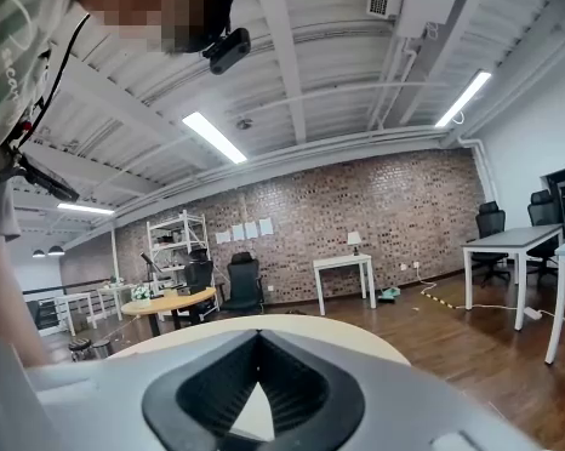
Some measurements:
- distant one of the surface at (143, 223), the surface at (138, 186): the surface at (143, 223)
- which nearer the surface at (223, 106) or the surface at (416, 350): the surface at (416, 350)
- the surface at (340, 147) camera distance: 2.89 m
